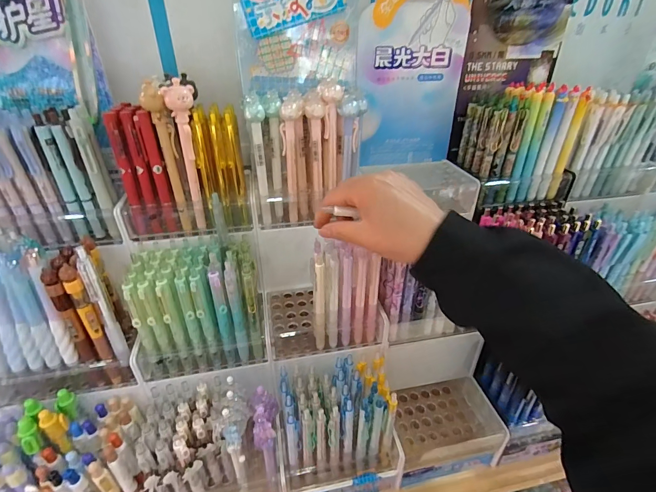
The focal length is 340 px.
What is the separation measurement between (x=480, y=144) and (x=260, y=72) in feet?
0.93

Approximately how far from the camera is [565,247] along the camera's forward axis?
408 mm

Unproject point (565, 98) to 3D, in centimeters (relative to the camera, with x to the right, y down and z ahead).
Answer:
(27.9, -17.4, 40.1)

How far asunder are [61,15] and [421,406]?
589mm

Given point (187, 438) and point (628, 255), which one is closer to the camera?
point (187, 438)

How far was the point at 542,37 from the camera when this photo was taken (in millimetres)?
438

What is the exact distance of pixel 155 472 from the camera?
33.2 cm

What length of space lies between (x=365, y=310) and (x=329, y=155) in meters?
0.18

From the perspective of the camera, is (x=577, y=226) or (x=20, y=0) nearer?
(x=20, y=0)

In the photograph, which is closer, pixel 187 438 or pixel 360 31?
pixel 187 438

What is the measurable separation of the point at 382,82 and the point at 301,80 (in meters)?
0.10

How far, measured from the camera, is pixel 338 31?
1.281 feet

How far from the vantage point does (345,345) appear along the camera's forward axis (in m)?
0.42

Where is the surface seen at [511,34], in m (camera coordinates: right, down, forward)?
(0.228, -0.263, 0.424)

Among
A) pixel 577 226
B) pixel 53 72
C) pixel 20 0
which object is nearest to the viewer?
pixel 20 0

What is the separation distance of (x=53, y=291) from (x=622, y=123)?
662 mm

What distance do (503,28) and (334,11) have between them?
213 millimetres

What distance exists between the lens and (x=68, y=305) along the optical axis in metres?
0.32

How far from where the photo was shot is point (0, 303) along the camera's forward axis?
1.027ft

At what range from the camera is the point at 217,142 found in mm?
353

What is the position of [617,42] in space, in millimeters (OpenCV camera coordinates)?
(443, -311, 521)

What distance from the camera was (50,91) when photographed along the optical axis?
0.36 m

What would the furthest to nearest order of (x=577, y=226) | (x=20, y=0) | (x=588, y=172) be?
(x=588, y=172)
(x=577, y=226)
(x=20, y=0)
